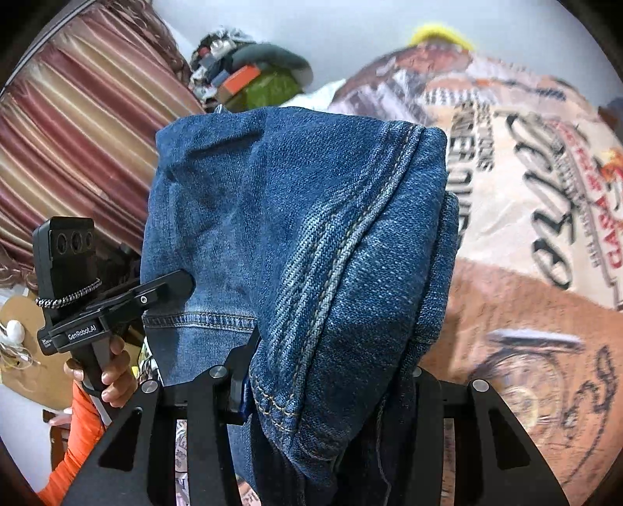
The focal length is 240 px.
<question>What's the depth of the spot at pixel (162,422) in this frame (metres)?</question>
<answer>0.052 m</answer>
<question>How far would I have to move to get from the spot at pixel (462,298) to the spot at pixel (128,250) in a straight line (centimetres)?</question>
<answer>153.8 cm</answer>
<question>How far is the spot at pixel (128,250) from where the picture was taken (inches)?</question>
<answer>43.5 in</answer>
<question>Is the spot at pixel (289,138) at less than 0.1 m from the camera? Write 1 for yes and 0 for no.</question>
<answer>1</answer>
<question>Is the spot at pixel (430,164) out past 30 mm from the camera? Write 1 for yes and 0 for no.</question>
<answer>1</answer>
